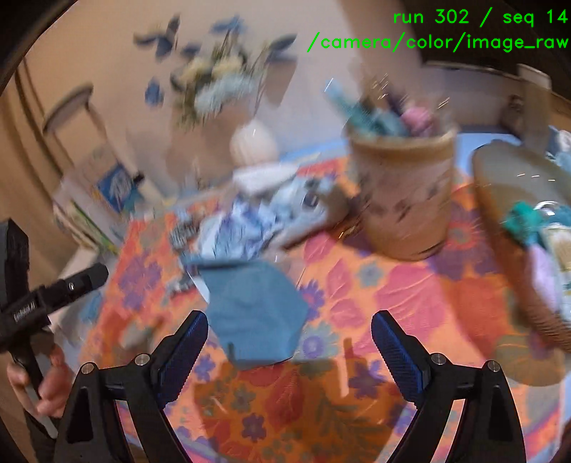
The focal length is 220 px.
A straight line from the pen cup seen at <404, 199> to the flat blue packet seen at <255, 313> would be 16 centimeters long.
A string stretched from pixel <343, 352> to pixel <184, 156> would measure 58 centimeters.
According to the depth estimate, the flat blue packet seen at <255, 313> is 19 centimeters from the camera.
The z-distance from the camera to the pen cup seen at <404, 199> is 15 centimeters.
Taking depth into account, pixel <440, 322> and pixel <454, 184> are 21 centimeters apart.
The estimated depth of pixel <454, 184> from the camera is 23 centimeters.
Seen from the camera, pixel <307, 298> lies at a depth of 21 centimeters.
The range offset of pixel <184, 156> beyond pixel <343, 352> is 34 centimeters.
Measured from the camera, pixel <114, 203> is 47 centimeters away.
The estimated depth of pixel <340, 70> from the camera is 32 centimeters.
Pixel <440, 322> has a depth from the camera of 15 centimeters.
